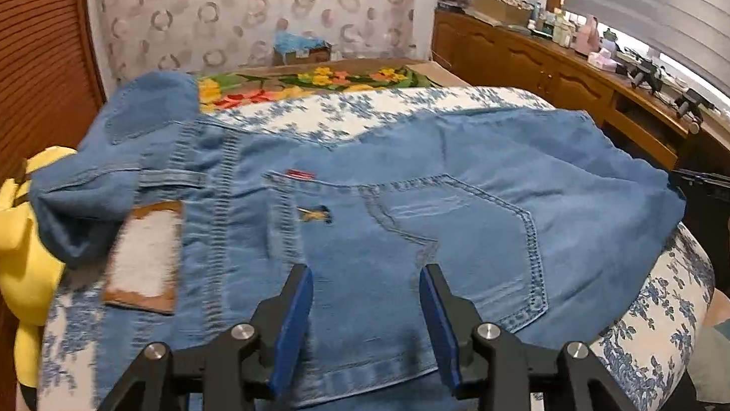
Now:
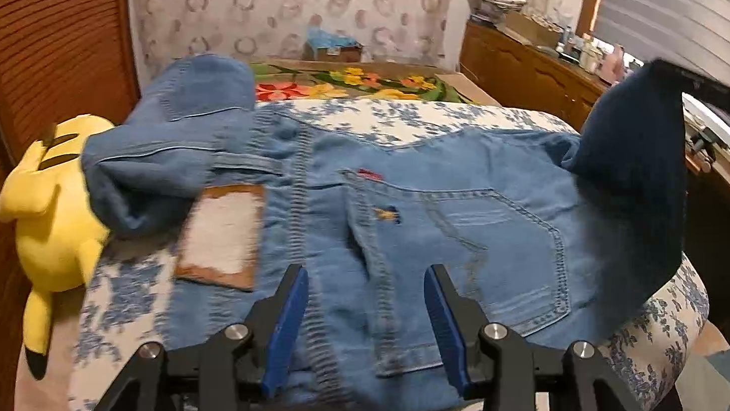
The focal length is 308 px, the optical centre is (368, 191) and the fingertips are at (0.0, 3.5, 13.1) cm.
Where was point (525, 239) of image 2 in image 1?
[488, 226]
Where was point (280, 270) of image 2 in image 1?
[201, 288]
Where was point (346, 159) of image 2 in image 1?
[277, 161]
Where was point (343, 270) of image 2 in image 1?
[256, 283]
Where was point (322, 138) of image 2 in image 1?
[251, 142]
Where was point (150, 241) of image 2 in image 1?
[95, 268]
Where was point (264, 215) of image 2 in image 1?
[183, 233]
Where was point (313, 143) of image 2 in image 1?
[240, 148]
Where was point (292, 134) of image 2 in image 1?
[217, 141]
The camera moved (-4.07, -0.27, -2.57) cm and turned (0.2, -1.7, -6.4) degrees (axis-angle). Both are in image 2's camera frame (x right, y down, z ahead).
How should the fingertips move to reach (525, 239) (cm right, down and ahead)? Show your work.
Same point in image 1: (488, 226)
Lens distortion: too large to triangulate
Depth by eye ≈ 21.1 cm
Right of the camera ≈ 12.0 cm
Down from the camera ≈ 3.6 cm
Offset = (right, down, depth) - fingertips = (12.0, 3.6, 21.1) - (0.0, 3.5, 13.1) = (12.0, 0.1, 8.0) cm
Between the fingers? no
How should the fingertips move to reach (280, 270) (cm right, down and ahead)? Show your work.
Same point in image 1: (201, 288)
Lens distortion: too large to triangulate
Depth by eye ≈ 16.7 cm
Right of the camera ≈ -5.0 cm
Down from the camera ≈ 4.5 cm
Offset = (right, down, depth) - fingertips = (-5.0, 4.5, 16.7) - (0.0, 3.5, 13.1) = (-5.0, 1.0, 3.6) cm
Between the fingers? no
